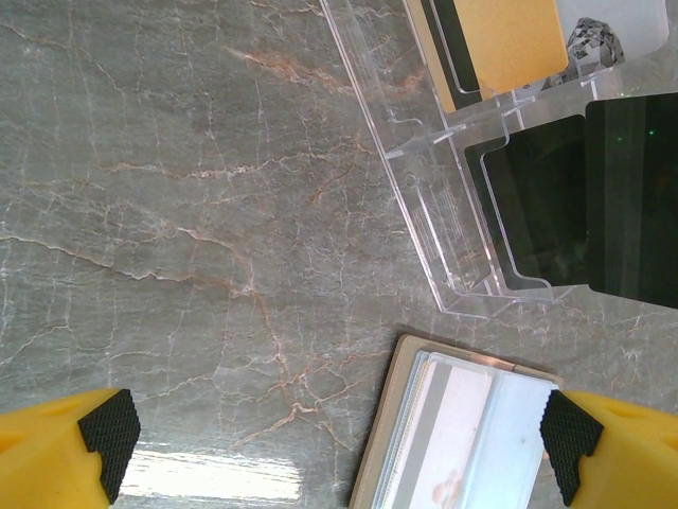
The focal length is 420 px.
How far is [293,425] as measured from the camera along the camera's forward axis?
20.7 cm

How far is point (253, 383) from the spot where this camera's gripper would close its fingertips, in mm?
111

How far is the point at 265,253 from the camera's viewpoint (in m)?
0.19

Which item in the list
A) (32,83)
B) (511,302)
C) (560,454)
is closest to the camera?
(560,454)

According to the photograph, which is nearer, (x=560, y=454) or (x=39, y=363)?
(x=560, y=454)

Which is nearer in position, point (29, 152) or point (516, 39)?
point (29, 152)

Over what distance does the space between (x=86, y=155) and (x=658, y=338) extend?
46.2 cm

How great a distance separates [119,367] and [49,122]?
0.10 meters

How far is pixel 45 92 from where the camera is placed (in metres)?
0.15

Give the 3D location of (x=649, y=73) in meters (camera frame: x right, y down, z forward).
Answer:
(0.253, -0.145, 0.330)

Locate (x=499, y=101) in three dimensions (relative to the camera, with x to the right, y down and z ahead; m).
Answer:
(0.078, -0.072, 0.194)

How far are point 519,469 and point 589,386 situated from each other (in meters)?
0.10

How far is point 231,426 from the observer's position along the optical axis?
0.19 meters

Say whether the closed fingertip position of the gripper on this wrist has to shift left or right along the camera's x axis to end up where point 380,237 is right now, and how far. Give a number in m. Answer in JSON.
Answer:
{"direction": "right", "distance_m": 0.024}

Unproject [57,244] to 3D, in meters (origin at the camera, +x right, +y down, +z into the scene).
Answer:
(-0.102, -0.004, 0.153)

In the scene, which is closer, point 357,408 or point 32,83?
point 32,83

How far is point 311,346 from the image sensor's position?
0.21 m

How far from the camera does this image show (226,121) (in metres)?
0.18

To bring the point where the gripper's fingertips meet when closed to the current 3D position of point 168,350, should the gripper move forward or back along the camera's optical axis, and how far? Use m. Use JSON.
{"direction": "forward", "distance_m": 0.082}

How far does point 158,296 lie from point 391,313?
12.0cm

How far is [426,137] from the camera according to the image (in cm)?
22.8

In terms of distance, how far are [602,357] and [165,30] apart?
0.37 m

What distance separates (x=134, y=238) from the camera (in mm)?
165

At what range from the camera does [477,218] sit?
253 mm

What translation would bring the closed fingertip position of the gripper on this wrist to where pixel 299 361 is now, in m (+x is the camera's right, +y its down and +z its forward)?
(-0.018, 0.017, 0.112)

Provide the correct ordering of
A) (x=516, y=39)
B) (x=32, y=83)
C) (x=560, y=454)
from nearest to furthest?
(x=560, y=454) → (x=32, y=83) → (x=516, y=39)

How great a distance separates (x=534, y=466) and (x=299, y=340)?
0.21 m
